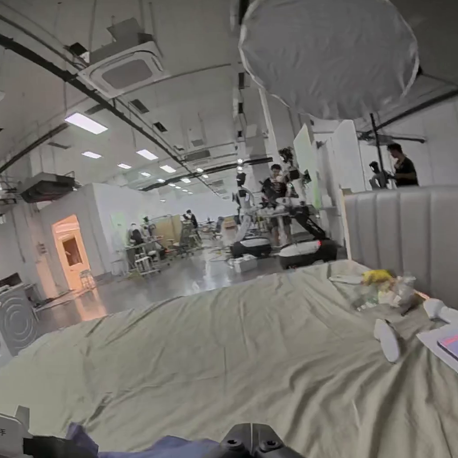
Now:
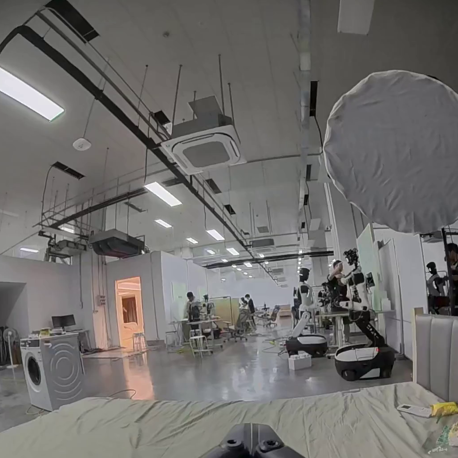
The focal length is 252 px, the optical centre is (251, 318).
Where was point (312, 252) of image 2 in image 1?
[251, 159]
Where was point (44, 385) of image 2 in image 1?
[4, 346]
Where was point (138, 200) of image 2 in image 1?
[61, 137]
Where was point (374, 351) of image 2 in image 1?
[316, 244]
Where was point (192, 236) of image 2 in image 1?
[124, 161]
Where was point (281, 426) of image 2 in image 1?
[218, 307]
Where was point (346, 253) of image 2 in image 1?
[281, 152]
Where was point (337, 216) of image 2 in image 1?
[274, 120]
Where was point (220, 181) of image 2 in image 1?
[147, 100]
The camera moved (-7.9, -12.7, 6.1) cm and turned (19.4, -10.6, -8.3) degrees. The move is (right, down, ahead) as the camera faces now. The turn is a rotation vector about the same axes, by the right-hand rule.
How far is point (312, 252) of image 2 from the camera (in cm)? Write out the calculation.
In image 1: (251, 159)
Lens distortion: too large to triangulate
Estimated depth: about 743.9 cm
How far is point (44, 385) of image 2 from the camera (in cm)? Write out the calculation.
In image 1: (4, 346)
Lens distortion: too large to triangulate
Estimated depth: about 209.4 cm
